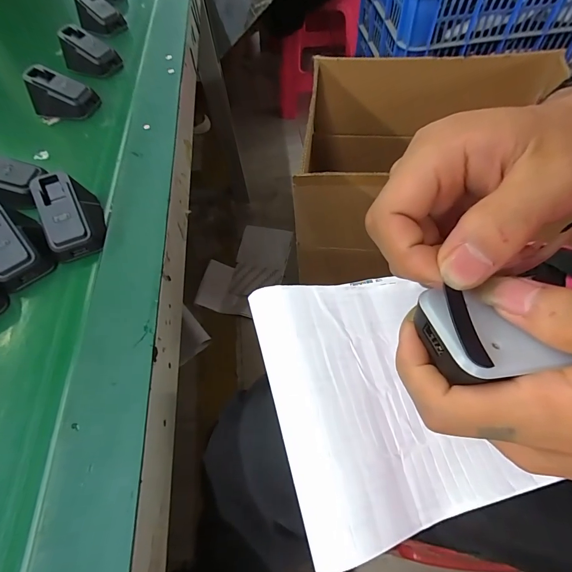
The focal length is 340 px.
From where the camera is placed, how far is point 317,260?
71.6 cm

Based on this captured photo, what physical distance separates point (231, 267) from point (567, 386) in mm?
1077

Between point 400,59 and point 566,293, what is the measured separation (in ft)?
2.44

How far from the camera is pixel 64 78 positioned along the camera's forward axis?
38.3 centimetres

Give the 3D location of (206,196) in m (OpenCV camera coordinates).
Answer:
(-0.279, -0.312, 1.194)

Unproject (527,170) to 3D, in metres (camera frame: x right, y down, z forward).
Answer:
(0.094, -0.045, 0.132)

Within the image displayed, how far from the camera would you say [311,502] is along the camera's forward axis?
18.8 centimetres

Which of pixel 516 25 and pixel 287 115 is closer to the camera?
pixel 516 25

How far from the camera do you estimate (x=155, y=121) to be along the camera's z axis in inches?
14.81

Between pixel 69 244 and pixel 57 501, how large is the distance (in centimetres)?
18.1

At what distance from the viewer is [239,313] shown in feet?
3.46

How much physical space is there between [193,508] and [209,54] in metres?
1.04

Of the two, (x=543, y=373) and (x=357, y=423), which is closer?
(x=543, y=373)

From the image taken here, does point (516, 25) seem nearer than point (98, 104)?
No

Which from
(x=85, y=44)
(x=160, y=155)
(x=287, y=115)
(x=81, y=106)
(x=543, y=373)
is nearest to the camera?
(x=543, y=373)

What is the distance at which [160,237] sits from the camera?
0.29 meters

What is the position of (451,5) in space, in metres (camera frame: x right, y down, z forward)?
(0.302, -0.512, 0.624)

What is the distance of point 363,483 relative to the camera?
0.658 ft

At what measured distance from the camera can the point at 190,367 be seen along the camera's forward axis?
96.9cm

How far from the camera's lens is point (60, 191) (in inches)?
11.12

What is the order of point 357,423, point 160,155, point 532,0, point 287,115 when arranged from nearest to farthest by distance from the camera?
point 357,423, point 160,155, point 532,0, point 287,115

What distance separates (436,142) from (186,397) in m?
0.93

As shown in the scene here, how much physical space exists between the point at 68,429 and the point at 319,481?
0.503 feet
